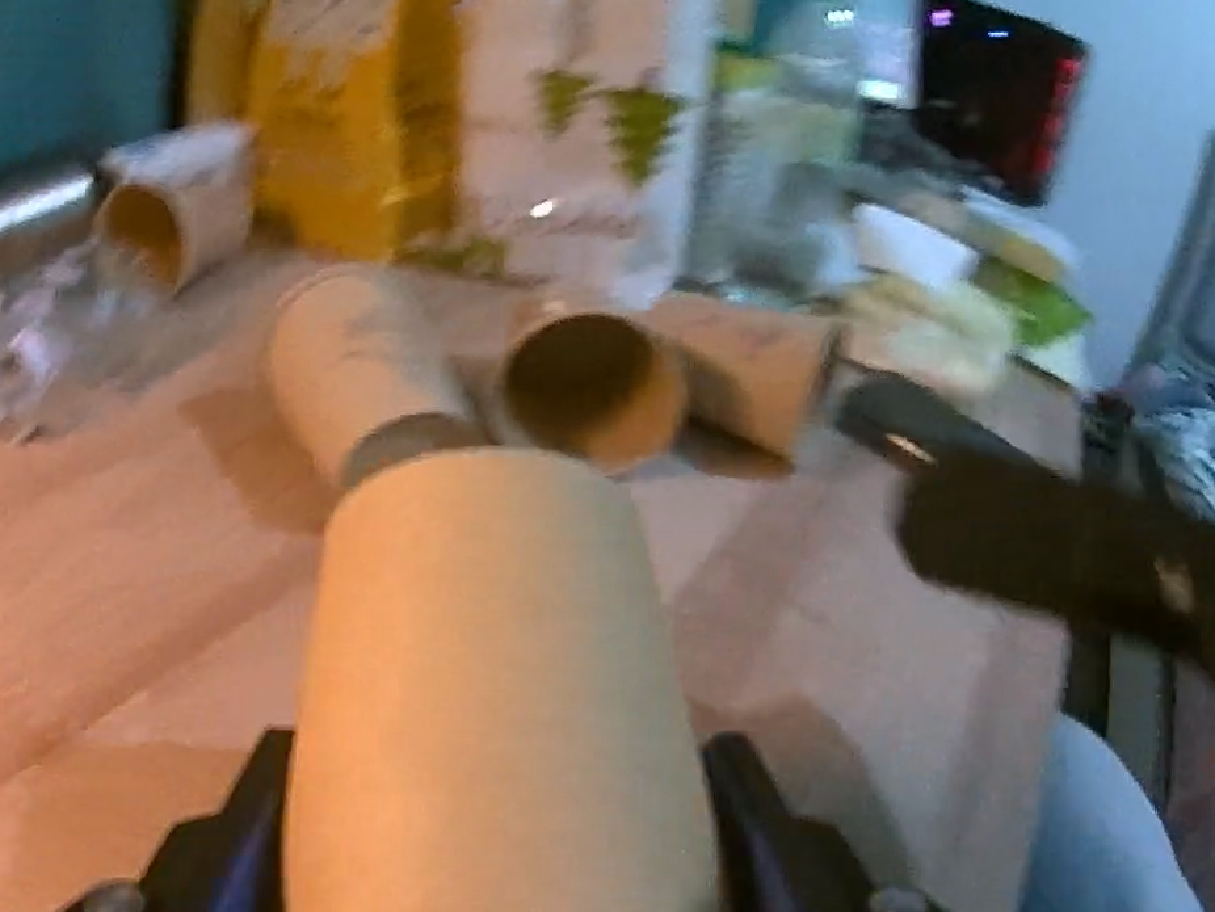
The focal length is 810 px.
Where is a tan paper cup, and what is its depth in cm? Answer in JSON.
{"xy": [501, 840], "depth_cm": 7.7}
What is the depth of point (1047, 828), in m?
0.217
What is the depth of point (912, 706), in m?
0.244
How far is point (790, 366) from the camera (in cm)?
30.6
